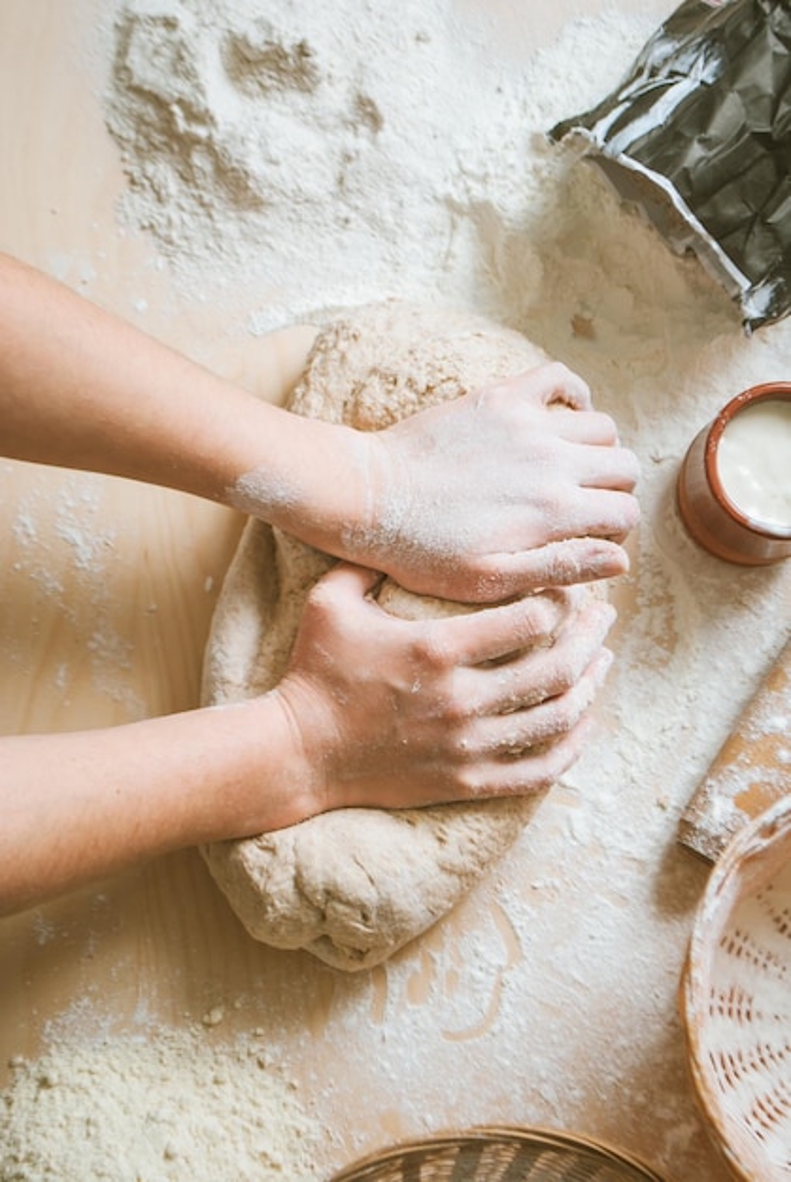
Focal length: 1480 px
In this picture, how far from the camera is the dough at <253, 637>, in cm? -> 73.4
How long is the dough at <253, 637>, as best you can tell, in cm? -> 32.0
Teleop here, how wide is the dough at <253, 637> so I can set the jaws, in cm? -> 17.3
